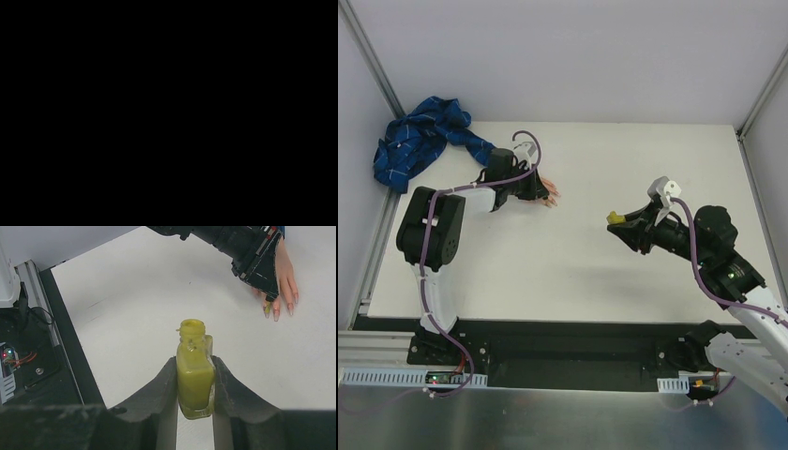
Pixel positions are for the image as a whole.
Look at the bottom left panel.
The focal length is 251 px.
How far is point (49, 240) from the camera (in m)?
0.698
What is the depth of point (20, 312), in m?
0.433
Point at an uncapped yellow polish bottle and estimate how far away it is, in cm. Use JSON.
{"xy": [196, 376], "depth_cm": 11.2}
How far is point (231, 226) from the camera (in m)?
0.392
